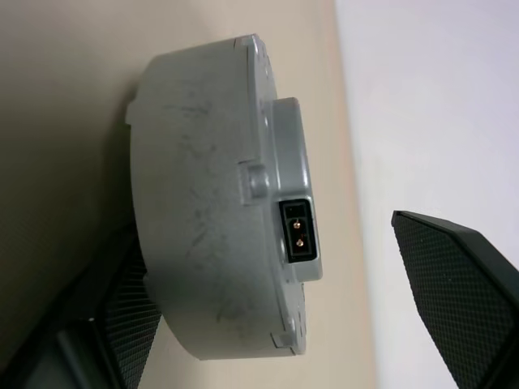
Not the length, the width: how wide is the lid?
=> 3.8 centimeters.
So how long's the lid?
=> 8.0 centimeters.
